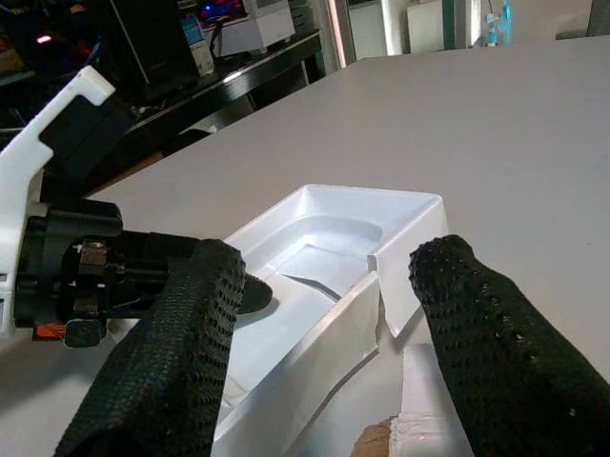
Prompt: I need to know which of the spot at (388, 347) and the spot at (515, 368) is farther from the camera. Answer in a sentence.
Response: I think the spot at (388, 347).

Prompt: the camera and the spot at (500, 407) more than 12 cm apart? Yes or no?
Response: No

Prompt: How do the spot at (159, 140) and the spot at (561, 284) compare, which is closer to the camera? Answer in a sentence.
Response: The spot at (561, 284) is closest.

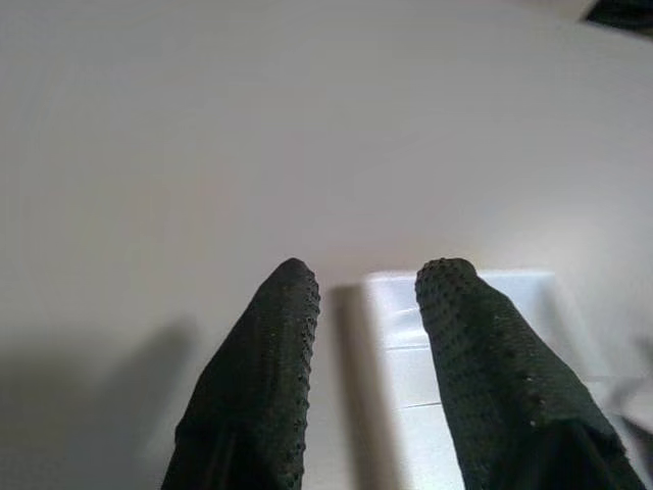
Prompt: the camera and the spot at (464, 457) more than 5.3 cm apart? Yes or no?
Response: Yes

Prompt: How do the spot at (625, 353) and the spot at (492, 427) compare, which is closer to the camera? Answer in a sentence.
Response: The spot at (492, 427) is closest.

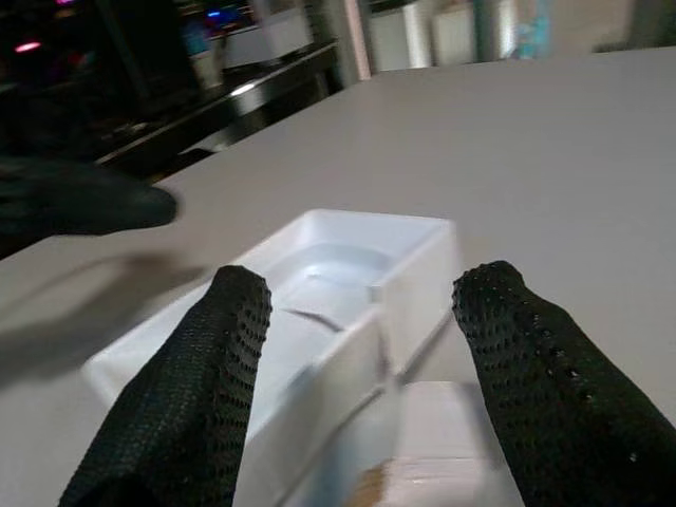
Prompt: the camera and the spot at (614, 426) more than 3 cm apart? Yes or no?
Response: Yes

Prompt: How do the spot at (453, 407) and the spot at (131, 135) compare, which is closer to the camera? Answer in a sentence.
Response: The spot at (453, 407) is closest.

